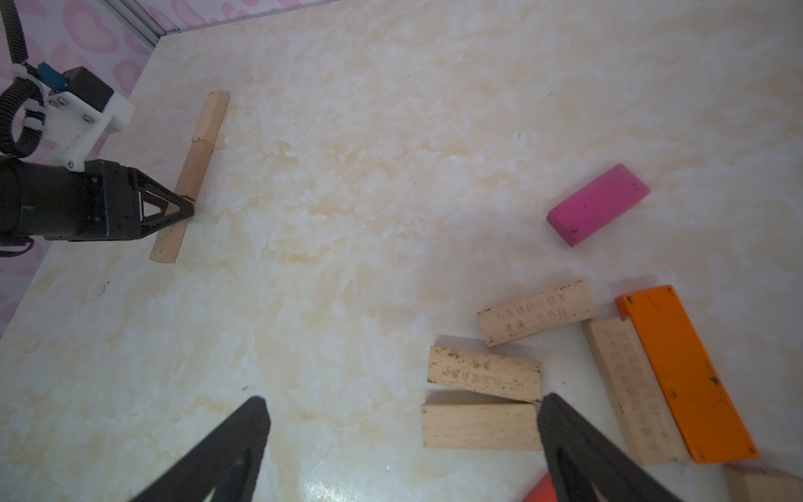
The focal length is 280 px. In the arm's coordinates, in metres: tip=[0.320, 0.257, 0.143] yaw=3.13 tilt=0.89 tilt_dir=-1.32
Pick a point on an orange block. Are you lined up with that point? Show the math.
Orange block: at (682, 374)
Where the gripper would land if lowered straight down: (451, 392)
Offset right in the picture ≈ 0.137 m
Offset up in the picture ≈ 0.013 m
Picture right, in the arm's axes = (cos(yaw), sin(yaw)) = (cos(3.13), sin(3.13)) = (-1.000, 0.012)
Picture up, in the arm's axes = (-sin(yaw), cos(yaw)) = (-0.012, -1.000)
Move = offset right · picture right + offset up · picture up = 0.137 · (-1.000, 0.012) + 0.013 · (-0.012, -1.000) = (-0.137, -0.011) m
Goal = tip + move = (0.320, 0.257) + (-0.137, -0.011) = (0.183, 0.246) m
Distance to move = √((-0.137)² + (-0.011)²) = 0.137 m
Lined up (within 0.02 m)? 0.137 ≥ 0.02, so no
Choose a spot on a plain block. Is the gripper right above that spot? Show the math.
Plain block: at (478, 420)
Where the gripper would land if lowered straight down: (451, 392)
Offset right in the picture ≈ 0.018 m
Offset up in the picture ≈ -0.015 m
Picture right, in the arm's axes = (cos(yaw), sin(yaw)) = (cos(3.13), sin(3.13)) = (-1.000, 0.012)
Picture up, in the arm's axes = (-sin(yaw), cos(yaw)) = (-0.012, -1.000)
Move = offset right · picture right + offset up · picture up = 0.018 · (-1.000, 0.012) + (-0.015) · (-0.012, -1.000) = (-0.018, 0.015) m
Goal = tip + move = (0.320, 0.257) + (-0.018, 0.015) = (0.302, 0.272) m
Distance to move = √((-0.018)² + 0.015²) = 0.023 m
Lined up (within 0.02 m)? 0.023 ≥ 0.02, so no
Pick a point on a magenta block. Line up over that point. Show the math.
Magenta block: at (597, 204)
Where the gripper would land if lowered straight down: (451, 392)
Offset right in the picture ≈ 0.115 m
Offset up in the picture ≈ 0.118 m
Picture right, in the arm's axes = (cos(yaw), sin(yaw)) = (cos(3.13), sin(3.13)) = (-1.000, 0.012)
Picture up, in the arm's axes = (-sin(yaw), cos(yaw)) = (-0.012, -1.000)
Move = offset right · picture right + offset up · picture up = 0.115 · (-1.000, 0.012) + 0.118 · (-0.012, -1.000) = (-0.116, -0.117) m
Goal = tip + move = (0.320, 0.257) + (-0.116, -0.117) = (0.204, 0.140) m
Distance to move = √((-0.116)² + (-0.117)²) = 0.165 m
Lined up before moving (within 0.02 m)? 0.165 ≥ 0.02, so no
